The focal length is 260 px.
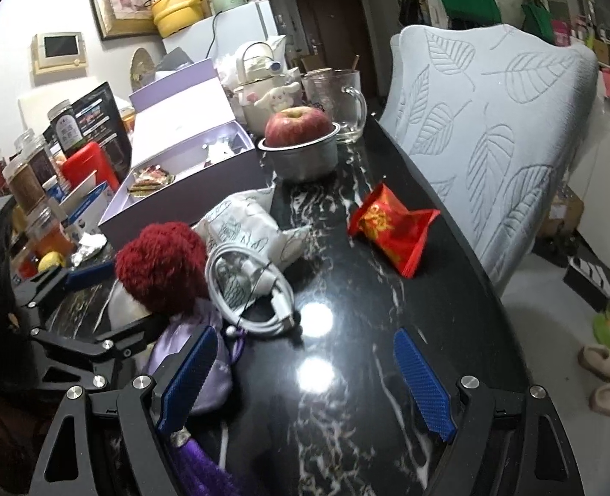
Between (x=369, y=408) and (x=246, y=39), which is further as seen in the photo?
(x=246, y=39)

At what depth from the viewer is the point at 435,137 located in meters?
0.388

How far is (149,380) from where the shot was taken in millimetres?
69

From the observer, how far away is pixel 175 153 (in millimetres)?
432

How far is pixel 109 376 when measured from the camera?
3.67 inches

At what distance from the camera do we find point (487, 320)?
0.138m

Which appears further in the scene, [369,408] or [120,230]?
[120,230]

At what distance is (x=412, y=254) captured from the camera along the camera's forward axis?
17.8 cm

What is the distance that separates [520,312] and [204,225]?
1.184 metres

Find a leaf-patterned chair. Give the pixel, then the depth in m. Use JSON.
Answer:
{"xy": [504, 133], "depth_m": 0.241}

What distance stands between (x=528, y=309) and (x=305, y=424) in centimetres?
117.5

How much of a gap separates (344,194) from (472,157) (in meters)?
0.214

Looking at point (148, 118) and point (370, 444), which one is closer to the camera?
point (370, 444)

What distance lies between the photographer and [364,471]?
0.309 feet

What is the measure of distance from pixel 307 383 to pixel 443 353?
8.3 cm

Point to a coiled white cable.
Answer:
[247,300]

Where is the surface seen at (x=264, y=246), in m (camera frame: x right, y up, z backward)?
(-0.030, 0.001, -0.192)

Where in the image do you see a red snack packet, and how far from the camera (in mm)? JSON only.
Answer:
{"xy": [393, 227], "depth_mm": 180}

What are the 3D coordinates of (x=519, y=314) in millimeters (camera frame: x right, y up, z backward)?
(891, -270, -798)

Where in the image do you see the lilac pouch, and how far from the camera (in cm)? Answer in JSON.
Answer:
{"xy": [215, 384], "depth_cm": 12.7}

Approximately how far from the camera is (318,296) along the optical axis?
0.185m
